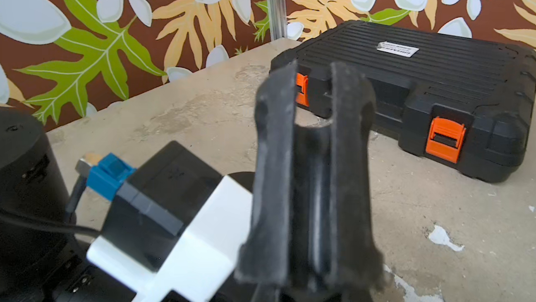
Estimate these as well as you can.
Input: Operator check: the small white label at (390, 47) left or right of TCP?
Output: right
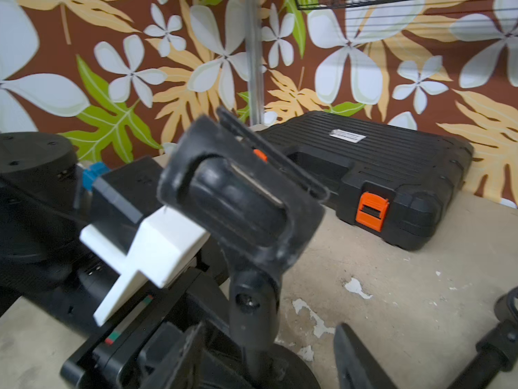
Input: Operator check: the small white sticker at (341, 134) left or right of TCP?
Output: right
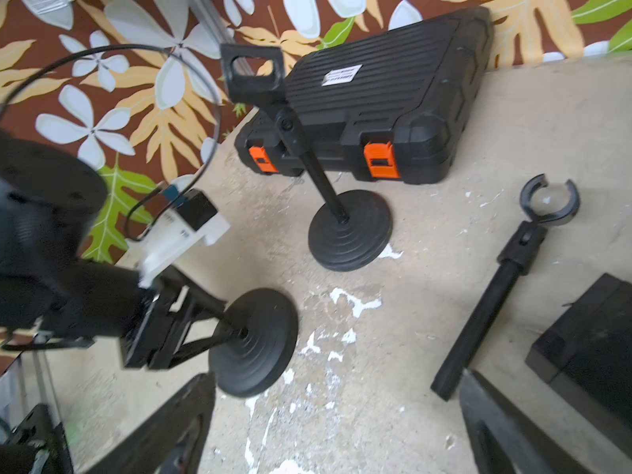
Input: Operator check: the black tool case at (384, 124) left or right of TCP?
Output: right
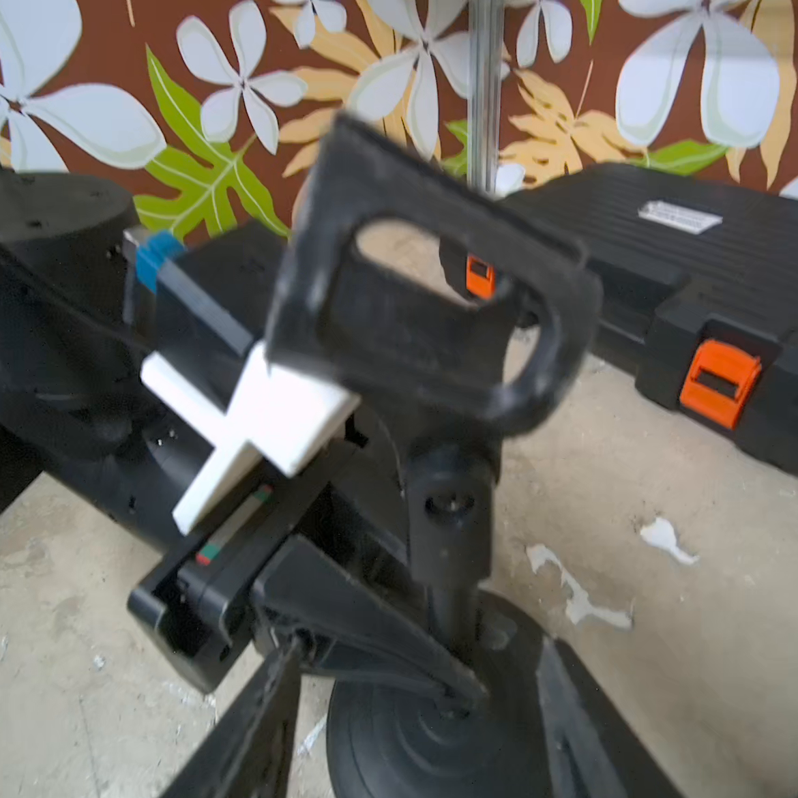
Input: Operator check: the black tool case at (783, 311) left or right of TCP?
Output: right
